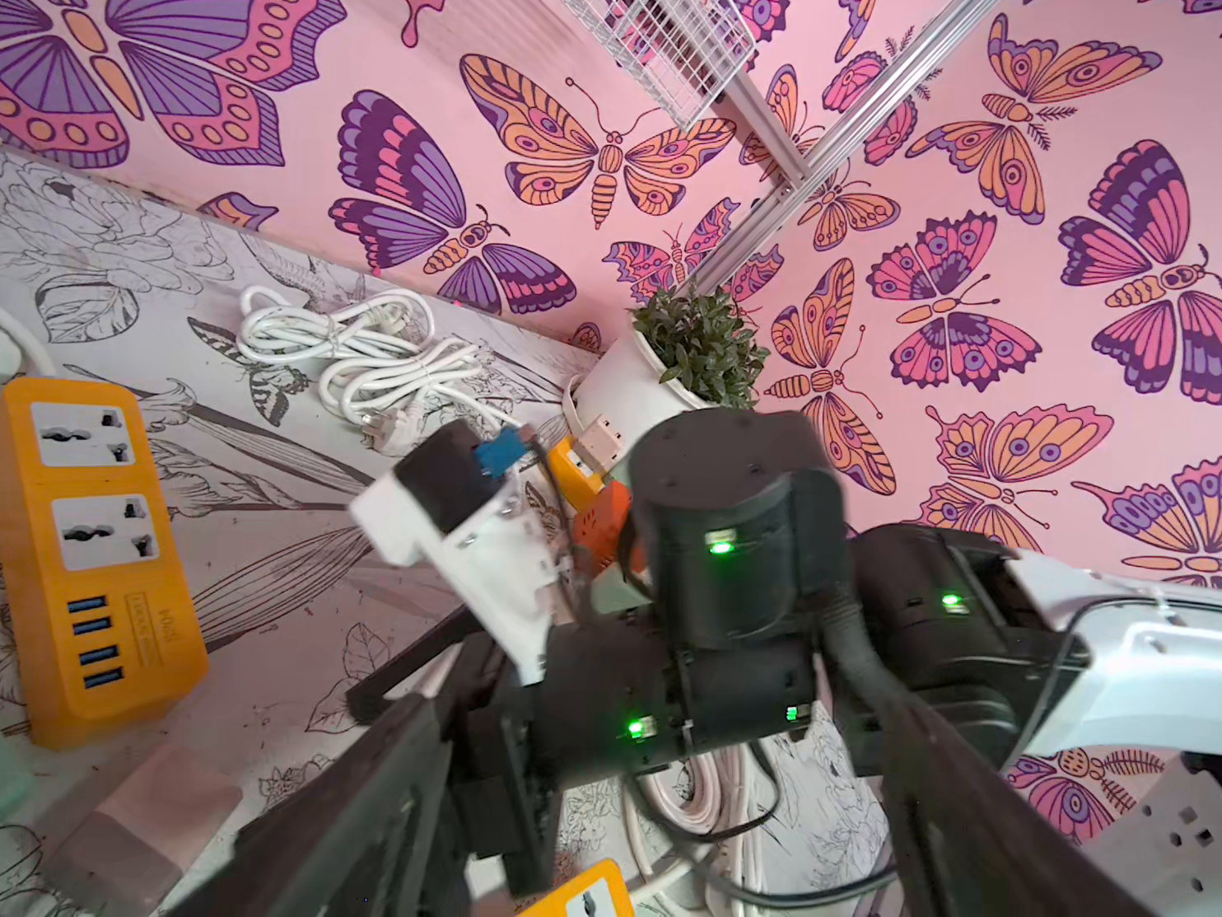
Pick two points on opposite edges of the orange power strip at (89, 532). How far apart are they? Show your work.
Real span ≈ 16.2 cm
Edges: (61, 379), (124, 724)
Span in the image = √((124 − 61)² + (724 − 379)²) = 351 px
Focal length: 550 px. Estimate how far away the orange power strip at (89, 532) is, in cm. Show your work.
Distance from the camera = focal length × real span ÷ span in the image = 550 × 16.2 ÷ 351 = 25.4 cm
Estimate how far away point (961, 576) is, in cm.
21.8
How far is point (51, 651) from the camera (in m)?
0.22
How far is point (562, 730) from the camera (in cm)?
19.2
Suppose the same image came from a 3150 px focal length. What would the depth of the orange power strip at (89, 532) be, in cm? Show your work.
Distance from the camera = focal length × real span ÷ span in the image = 3150 × 16.2 ÷ 351 = 145.4 cm
